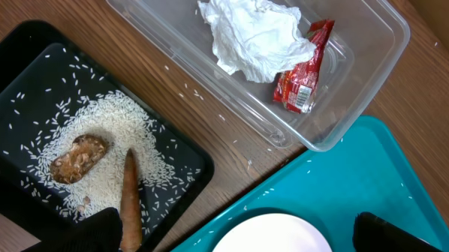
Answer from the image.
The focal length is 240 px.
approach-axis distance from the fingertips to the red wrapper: 0.26 m
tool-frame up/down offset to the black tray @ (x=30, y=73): 0.01 m up
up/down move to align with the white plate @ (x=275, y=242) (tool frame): 0.21 m down
